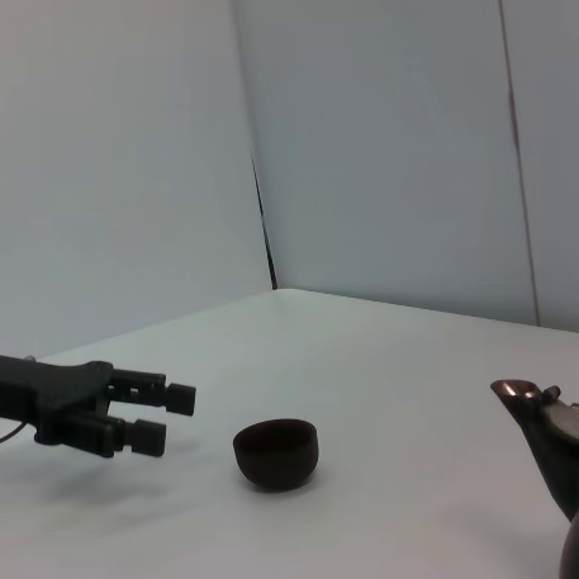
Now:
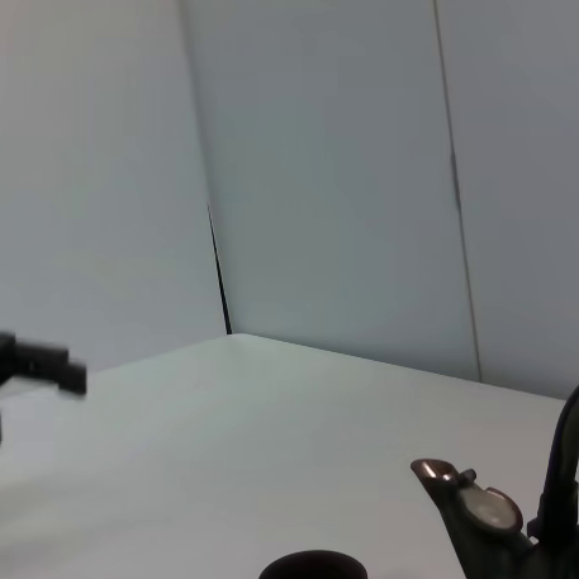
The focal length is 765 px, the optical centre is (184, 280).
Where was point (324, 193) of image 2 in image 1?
[374, 141]
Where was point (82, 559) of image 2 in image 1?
[149, 497]
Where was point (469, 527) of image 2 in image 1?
[554, 443]
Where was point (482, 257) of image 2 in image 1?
[540, 199]
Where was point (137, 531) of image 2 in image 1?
[200, 472]
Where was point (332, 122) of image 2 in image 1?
[382, 67]
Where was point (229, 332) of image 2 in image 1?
[275, 287]
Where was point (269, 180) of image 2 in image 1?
[315, 131]
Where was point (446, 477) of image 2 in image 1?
[529, 394]
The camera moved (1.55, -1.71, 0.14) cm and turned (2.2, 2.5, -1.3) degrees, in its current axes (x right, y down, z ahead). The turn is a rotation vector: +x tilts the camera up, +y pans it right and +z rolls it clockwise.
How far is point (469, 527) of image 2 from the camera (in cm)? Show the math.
In image 1: (554, 443)
Lens distortion: small
Corrected for the turn = (554, 443) rotated by (-2.2, -2.5, 1.3) degrees = (513, 478)
Parallax in y = 478 - 527 = -49 px
Pixels from centre = 478 - 280 = 198 px
Depth = (focal length * move down - pixels from centre * move ahead) / parallax = (765 * (-1.71) - 198 * 0.14) / (-49) = (-1308.15 - 27.72) / (-49) = -1335.87 / (-49) = 27.3 cm
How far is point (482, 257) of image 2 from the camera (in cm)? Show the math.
In image 1: (540, 199)
Lens distortion: small
Corrected for the turn = (540, 199) rotated by (-2.2, -2.5, 1.3) degrees = (501, 237)
Parallax in y = 237 - 257 = -20 px
Pixels from centre = 237 - 280 = -43 px
Depth = (focal length * move down - pixels from centre * move ahead) / parallax = (765 * (-1.71) - (-43) * 0.14) / (-20) = (-1308.15 - (-6.02)) / (-20) = -1302.13 / (-20) = 65.1 cm
